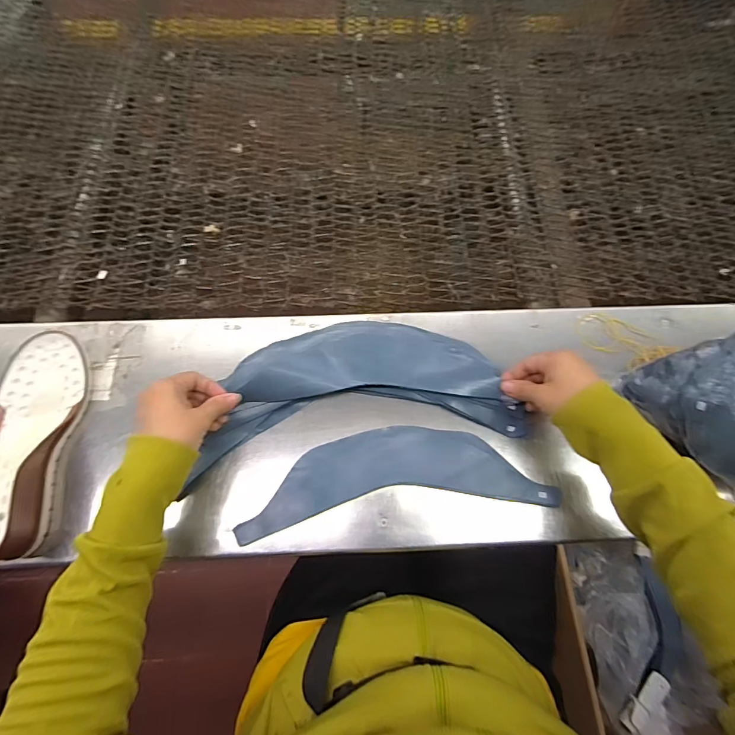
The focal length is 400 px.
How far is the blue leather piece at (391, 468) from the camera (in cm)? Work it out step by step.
Opposite edges: (234, 530), (559, 490)
Real size ≈ 34.0 cm
Apparent size = √((559 - 234)² + (530 - 490)²) = 327 px
Depth = focal length · real size / apparent size = 400 · 34.0 / 327 = 41.6 cm
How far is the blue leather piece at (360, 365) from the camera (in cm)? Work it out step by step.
Opposite edges: (229, 376), (500, 374)
Real size ≈ 29.7 cm
Apparent size = √((500 - 229)² + (376 - 374)²) = 271 px
Depth = focal length · real size / apparent size = 400 · 29.7 / 271 = 43.8 cm
